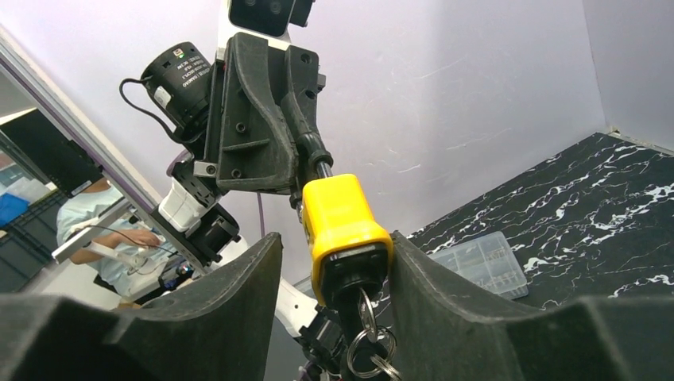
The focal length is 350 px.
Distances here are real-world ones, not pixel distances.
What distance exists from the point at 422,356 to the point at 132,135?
832mm

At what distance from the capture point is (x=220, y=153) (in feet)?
0.70

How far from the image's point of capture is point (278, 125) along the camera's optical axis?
17.7 cm

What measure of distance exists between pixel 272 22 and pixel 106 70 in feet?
2.04

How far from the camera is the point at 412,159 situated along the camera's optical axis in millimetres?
839

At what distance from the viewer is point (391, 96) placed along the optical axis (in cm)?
76.8

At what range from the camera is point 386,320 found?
0.70m

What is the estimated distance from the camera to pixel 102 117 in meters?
0.72

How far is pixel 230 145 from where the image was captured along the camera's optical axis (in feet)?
0.70

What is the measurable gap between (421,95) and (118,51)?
0.64 m

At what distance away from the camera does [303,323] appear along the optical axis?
1.888 ft

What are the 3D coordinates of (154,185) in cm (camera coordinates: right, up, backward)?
(-42.7, 2.0, -80.1)

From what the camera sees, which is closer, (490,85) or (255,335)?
(255,335)

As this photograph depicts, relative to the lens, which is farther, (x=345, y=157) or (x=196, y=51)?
(x=345, y=157)

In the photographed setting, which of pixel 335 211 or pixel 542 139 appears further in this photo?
pixel 542 139

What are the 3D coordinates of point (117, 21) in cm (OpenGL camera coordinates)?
(-42.3, 33.1, -65.4)

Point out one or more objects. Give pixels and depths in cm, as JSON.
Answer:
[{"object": "key", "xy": [345, 228], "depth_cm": 11.7}]

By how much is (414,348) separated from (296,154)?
0.325ft
